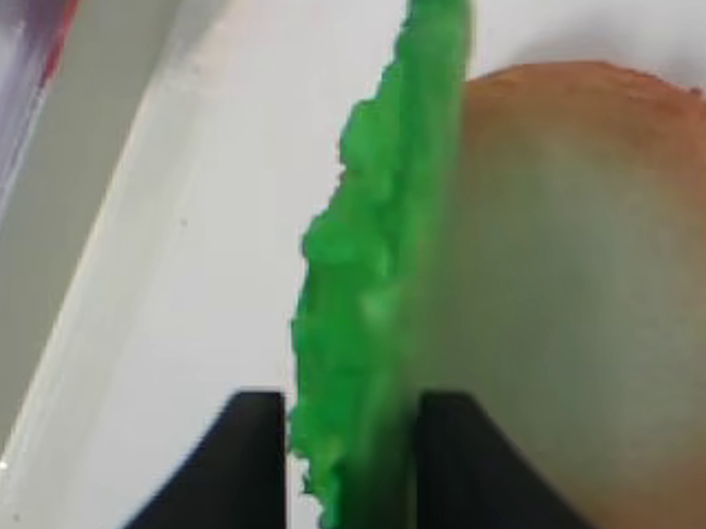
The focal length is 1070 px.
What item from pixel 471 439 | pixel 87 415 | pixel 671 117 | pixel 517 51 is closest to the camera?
pixel 471 439

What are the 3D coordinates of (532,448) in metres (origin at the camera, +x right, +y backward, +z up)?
(0.033, -0.197, -0.034)

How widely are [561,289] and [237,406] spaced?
0.312ft

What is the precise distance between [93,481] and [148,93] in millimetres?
93

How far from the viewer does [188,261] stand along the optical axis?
0.246 metres

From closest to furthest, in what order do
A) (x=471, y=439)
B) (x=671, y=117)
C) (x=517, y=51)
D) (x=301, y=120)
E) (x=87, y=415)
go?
(x=471, y=439) → (x=671, y=117) → (x=517, y=51) → (x=301, y=120) → (x=87, y=415)

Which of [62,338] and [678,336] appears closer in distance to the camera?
[678,336]

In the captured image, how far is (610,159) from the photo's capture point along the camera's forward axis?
189mm

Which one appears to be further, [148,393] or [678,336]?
[148,393]

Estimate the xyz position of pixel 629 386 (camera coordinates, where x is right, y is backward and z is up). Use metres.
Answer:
(0.049, -0.190, -0.021)

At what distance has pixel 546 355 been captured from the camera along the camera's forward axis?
0.195 metres

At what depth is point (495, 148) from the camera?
19.7 cm

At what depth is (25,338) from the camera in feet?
0.849

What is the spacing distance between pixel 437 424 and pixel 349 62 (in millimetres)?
133

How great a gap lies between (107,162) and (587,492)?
13.1 cm

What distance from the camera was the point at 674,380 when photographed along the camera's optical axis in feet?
0.614

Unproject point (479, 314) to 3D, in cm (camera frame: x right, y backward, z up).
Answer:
(2.4, -20.0, -0.9)

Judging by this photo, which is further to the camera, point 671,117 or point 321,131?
point 321,131

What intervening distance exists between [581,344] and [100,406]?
122 millimetres

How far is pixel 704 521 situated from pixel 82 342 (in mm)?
147

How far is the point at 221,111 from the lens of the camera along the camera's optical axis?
24.1 centimetres

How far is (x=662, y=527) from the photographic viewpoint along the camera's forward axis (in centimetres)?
19.0

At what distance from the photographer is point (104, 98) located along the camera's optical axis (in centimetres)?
24.3
